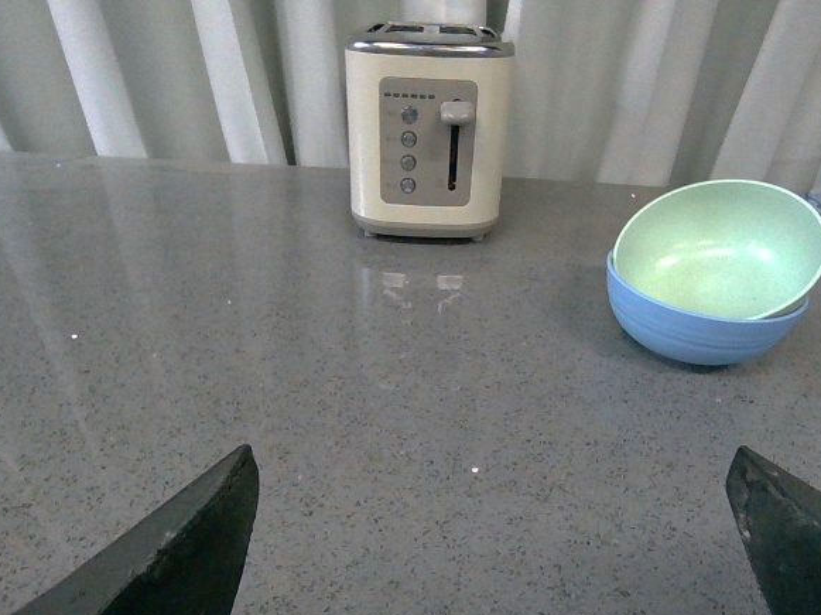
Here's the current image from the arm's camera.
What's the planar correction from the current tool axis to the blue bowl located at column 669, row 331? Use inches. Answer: right: 6.0 in, down: 4.5 in
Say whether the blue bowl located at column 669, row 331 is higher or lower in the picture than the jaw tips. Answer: higher
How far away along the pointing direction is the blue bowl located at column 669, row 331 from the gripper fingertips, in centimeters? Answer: roughly 26.1 cm
